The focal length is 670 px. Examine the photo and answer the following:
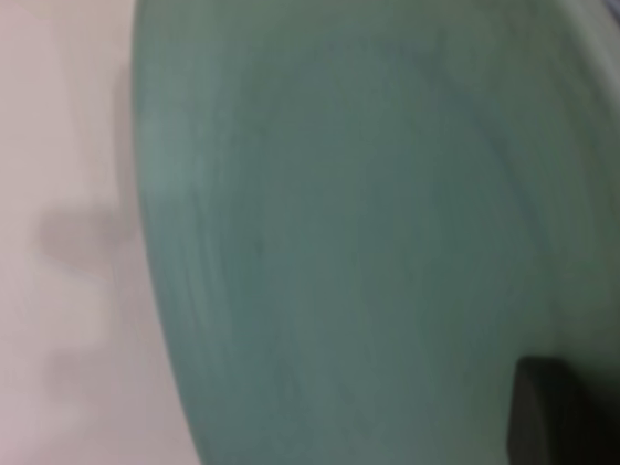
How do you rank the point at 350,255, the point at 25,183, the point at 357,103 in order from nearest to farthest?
1. the point at 357,103
2. the point at 350,255
3. the point at 25,183

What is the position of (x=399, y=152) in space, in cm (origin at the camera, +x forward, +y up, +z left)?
(16.8, 2.0, -2.2)

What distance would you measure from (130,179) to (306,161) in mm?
173

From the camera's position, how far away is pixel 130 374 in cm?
35.2

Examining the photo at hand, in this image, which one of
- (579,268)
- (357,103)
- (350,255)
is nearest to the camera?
(579,268)

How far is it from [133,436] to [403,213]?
9.49 inches

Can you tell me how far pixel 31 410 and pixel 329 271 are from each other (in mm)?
203

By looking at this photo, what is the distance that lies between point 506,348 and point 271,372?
4.54 inches

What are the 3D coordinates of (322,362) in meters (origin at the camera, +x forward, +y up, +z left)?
(0.226, -0.044, -0.004)

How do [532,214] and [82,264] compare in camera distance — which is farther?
[82,264]

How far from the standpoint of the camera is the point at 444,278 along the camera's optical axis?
165mm

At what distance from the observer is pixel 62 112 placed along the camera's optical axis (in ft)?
1.118

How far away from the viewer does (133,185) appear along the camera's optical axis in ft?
1.158

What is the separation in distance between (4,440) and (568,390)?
11.87 inches

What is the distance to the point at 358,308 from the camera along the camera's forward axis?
8.05 inches

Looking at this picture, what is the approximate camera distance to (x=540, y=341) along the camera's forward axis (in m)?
0.135

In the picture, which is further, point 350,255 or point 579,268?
point 350,255

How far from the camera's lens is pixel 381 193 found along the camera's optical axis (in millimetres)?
180

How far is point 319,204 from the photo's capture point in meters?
0.207

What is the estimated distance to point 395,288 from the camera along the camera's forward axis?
0.611ft

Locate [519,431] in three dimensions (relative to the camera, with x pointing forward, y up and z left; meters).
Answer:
(0.120, -0.035, -0.037)

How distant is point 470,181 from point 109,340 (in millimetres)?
253

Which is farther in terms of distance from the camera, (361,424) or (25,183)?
(25,183)
